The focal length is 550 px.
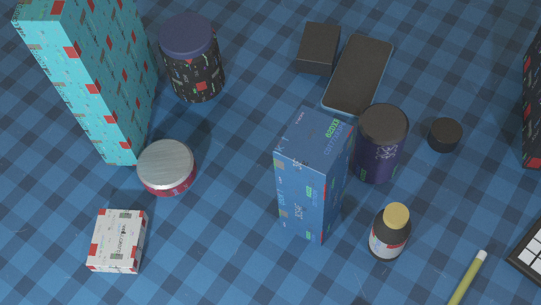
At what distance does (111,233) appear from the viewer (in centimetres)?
76.4

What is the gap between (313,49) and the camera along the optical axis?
2.929 feet

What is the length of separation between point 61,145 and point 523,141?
0.711 m

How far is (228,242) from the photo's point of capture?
777 mm

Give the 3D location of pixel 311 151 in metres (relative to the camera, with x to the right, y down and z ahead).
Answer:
(0.044, -0.001, 0.589)

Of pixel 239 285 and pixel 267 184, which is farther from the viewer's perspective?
pixel 267 184

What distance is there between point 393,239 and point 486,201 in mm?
193

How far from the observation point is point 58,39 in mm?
591

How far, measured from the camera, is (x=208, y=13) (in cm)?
99.0

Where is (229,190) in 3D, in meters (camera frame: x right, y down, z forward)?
(-0.060, 0.057, 0.817)

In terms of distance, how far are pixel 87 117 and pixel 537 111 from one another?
0.623 metres

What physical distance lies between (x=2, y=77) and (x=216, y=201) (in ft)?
1.481

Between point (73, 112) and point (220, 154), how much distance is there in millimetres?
227

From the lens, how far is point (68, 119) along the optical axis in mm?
895

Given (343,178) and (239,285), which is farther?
(239,285)

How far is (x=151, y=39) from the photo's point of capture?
96.8cm

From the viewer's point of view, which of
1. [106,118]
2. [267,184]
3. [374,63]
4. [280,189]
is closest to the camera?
[280,189]

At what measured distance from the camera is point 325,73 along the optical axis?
0.900 meters

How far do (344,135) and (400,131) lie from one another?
14.3cm

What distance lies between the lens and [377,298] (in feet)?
2.390

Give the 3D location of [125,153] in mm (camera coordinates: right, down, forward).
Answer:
(-214, 1, 811)

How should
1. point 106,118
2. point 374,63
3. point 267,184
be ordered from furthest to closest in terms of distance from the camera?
point 374,63 → point 267,184 → point 106,118

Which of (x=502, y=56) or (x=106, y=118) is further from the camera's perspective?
(x=502, y=56)
